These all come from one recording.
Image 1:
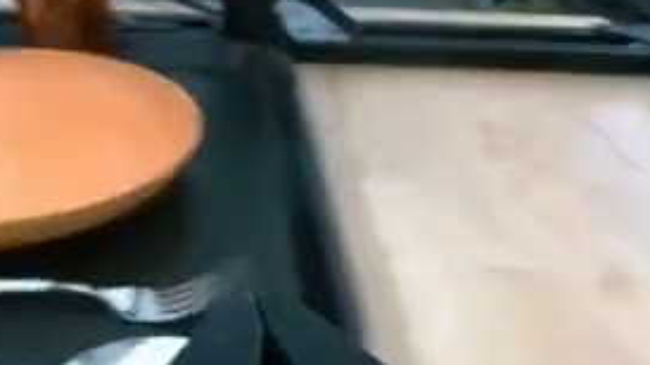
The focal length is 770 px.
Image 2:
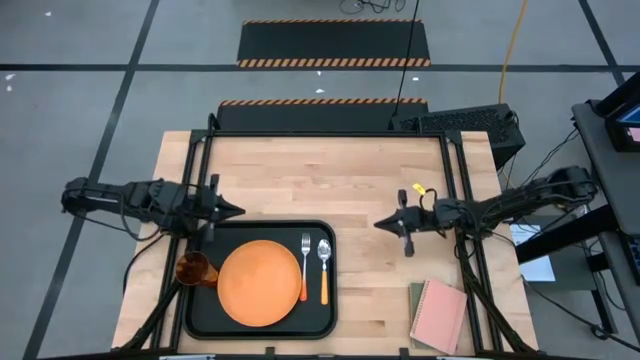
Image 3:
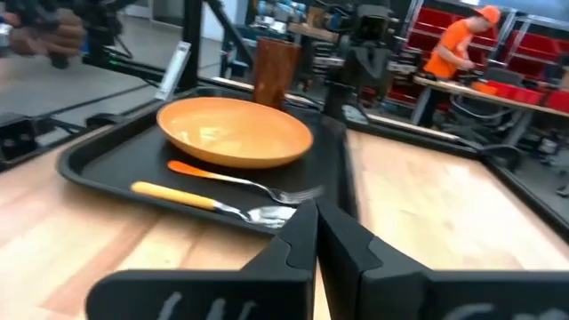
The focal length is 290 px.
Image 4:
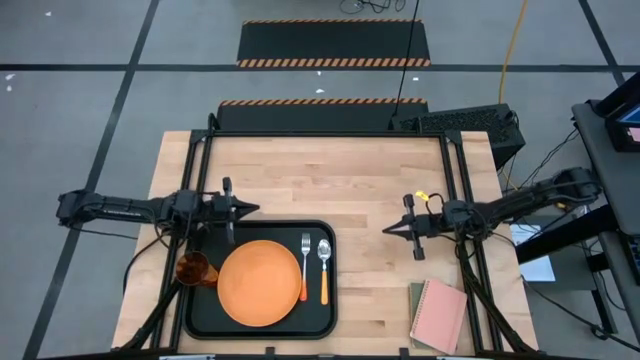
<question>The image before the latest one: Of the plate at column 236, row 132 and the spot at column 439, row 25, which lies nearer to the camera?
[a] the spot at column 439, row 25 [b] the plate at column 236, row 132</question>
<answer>b</answer>
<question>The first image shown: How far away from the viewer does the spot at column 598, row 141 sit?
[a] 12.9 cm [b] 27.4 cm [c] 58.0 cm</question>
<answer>c</answer>
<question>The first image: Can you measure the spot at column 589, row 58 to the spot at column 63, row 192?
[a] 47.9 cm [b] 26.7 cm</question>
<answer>a</answer>
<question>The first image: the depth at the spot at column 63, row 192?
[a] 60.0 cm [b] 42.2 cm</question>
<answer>b</answer>
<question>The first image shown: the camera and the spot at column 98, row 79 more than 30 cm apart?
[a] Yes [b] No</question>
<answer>a</answer>
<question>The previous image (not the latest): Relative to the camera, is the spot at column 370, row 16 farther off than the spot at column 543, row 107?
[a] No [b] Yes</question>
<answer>a</answer>
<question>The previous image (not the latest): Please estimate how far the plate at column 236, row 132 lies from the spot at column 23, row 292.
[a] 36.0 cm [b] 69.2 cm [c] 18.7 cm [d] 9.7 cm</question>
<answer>a</answer>
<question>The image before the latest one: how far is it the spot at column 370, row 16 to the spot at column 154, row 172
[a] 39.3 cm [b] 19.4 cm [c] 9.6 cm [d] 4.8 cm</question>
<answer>a</answer>
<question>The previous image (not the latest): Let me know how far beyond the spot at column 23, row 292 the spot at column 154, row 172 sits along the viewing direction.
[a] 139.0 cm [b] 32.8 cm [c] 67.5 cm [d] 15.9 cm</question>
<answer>d</answer>
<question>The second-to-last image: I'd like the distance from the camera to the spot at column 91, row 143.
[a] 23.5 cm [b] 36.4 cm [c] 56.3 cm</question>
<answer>b</answer>
